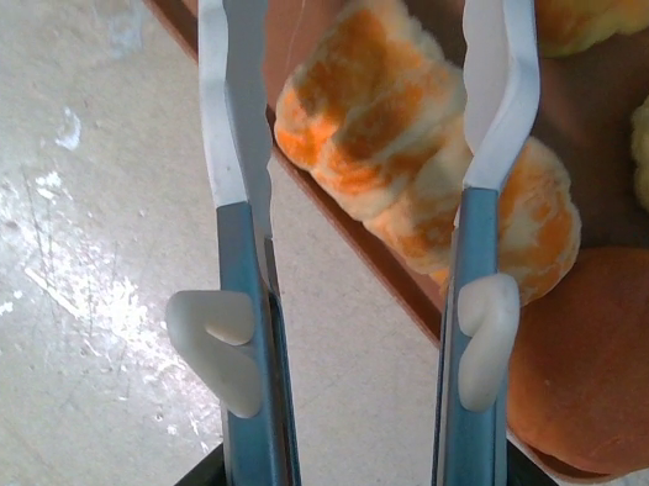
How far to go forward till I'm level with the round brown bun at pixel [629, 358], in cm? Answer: ~6.7 centimeters
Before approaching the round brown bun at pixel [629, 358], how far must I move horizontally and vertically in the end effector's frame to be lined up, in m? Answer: Right: 0.091 meters and down: 0.023 meters
